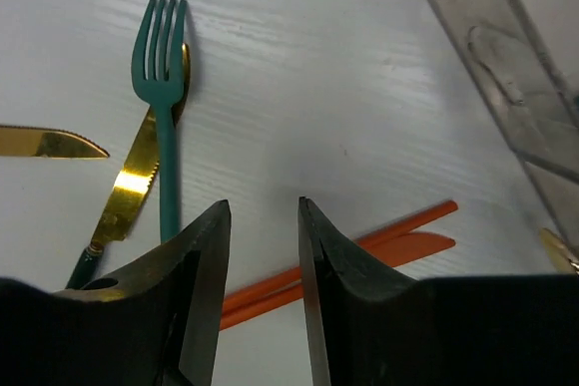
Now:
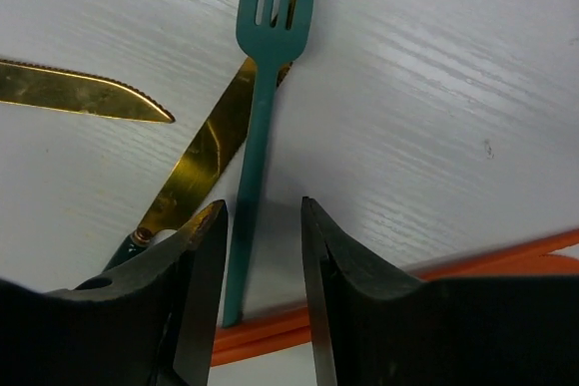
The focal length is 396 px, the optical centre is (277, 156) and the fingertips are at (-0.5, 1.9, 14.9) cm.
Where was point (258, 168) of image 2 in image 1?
[172, 185]
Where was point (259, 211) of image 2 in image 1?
[179, 218]
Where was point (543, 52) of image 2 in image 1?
[368, 72]
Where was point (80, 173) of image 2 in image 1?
[46, 203]
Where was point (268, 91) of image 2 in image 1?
[166, 126]
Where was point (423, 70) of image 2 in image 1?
[280, 96]
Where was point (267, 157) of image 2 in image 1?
[177, 175]
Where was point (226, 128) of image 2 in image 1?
[145, 157]
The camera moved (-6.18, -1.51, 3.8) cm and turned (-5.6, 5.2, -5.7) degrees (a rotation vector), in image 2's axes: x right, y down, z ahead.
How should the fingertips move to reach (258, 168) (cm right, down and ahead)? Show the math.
In image 1: (172, 185)
Lens distortion: small
Corrected for the turn = (172, 185) rotated by (5.6, -5.2, 5.7) degrees = (132, 134)
Shift in x = 132 − 258 = -126 px
Pixels from centre = 132 − 277 = -145 px
Depth = (focal length × move right − pixels from centre × move ahead) / shift = (396 × (-6.18) − (-145) × 3.8) / (-126) = (-2447.28 − (-551)) / (-126) = -1896.28 / (-126) = 15.0 cm
Right of the camera = (x − centre x) × depth / focal length = (258 − 277) × 15.0 / 396 = -0.7 cm
Down from the camera = (y − centre y) × depth / focal length = (168 − 156) × 15.0 / 396 = 0.5 cm
From the fingertips = (right, down, depth) − fingertips = (-0.7, 0.5, 15.0) − (-0.5, 1.9, 14.9) = (-0.2, -1.4, 0.1) cm
If I closed now, would that point be between the fingertips? maybe
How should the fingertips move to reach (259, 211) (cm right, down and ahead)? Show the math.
In image 1: (179, 218)
Lens distortion: small
Corrected for the turn = (179, 218) rotated by (5.6, -5.2, 5.7) degrees = (137, 168)
Shift in x = 137 − 259 = -122 px
Pixels from centre = 137 − 277 = -140 px
Depth = (focal length × move right − pixels from centre × move ahead) / shift = (396 × (-6.18) − (-140) × 3.8) / (-122) = (-2447.28 − (-532)) / (-122) = -1915.28 / (-122) = 15.7 cm
Right of the camera = (x − centre x) × depth / focal length = (259 − 277) × 15.7 / 396 = -0.7 cm
Down from the camera = (y − centre y) × depth / focal length = (211 − 156) × 15.7 / 396 = 2.2 cm
From the fingertips = (right, down, depth) − fingertips = (-0.7, 2.2, 15.7) − (-0.5, 1.9, 14.9) = (-0.2, 0.3, 0.8) cm
If I closed now, would that point be between the fingertips? yes
